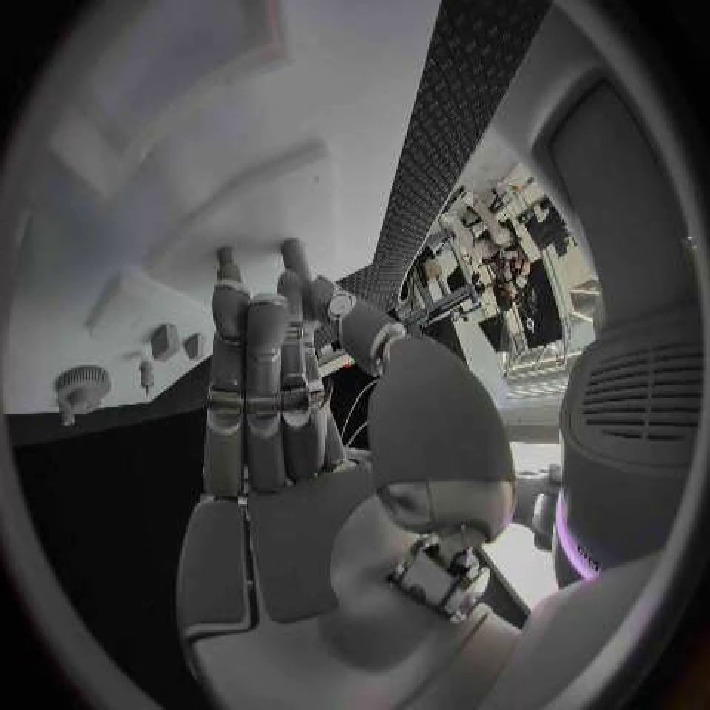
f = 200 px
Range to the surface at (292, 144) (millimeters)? ~69mm
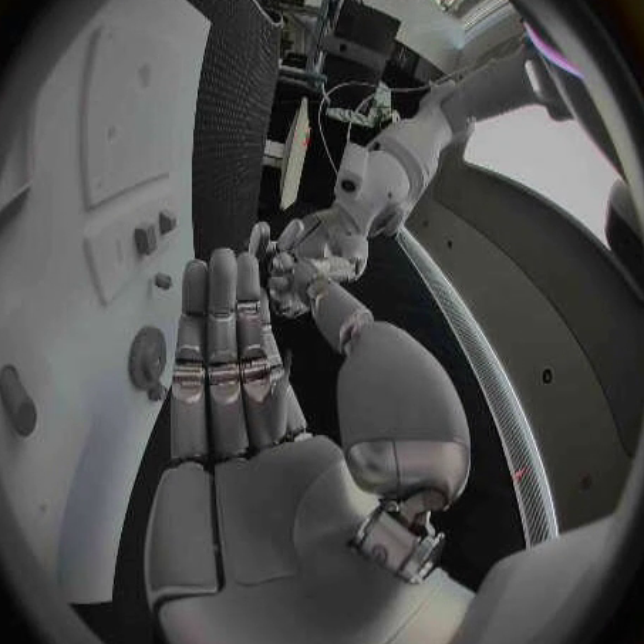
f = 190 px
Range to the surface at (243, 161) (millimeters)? ~357mm
